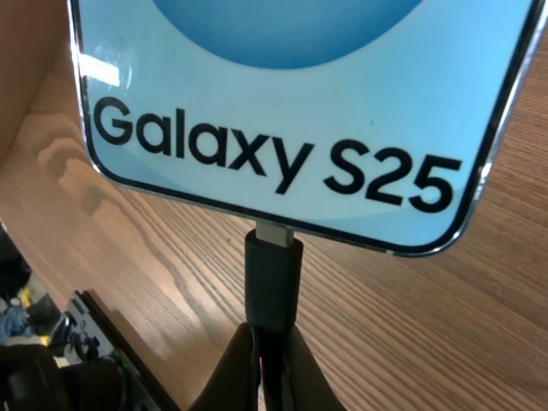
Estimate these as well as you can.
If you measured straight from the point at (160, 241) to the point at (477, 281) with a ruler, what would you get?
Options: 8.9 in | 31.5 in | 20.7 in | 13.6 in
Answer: 13.6 in
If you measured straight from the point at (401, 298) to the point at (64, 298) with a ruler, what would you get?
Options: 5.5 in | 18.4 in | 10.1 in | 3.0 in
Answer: 18.4 in
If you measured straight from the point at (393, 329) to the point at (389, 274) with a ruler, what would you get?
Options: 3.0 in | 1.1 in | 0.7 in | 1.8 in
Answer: 1.8 in
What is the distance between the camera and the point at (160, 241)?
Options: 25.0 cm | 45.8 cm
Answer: 45.8 cm
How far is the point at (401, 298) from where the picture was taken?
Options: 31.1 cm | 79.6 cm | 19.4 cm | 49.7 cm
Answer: 31.1 cm
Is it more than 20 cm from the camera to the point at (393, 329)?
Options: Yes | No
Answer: Yes
